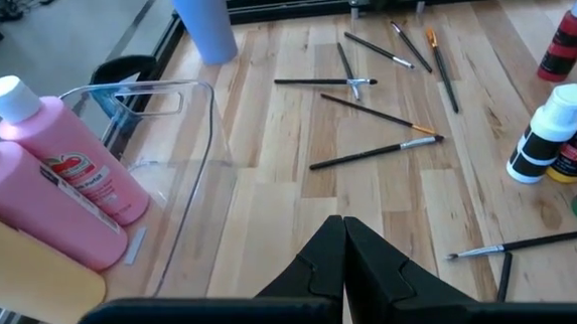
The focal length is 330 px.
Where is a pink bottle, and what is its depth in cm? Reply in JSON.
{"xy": [41, 124], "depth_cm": 24.1}
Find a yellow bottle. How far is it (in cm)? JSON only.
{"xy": [43, 287], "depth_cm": 24.4}
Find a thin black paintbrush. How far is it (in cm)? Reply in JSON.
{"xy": [430, 33], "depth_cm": 48.6}
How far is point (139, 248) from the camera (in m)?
0.328
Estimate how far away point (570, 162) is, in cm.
29.5
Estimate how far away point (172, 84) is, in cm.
31.9
